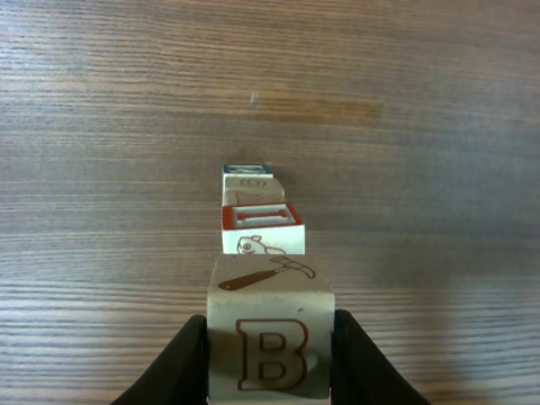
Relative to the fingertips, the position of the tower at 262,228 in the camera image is higher.
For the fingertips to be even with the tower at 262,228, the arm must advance 4.1 cm.
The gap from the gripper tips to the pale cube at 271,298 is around 1.3 cm.
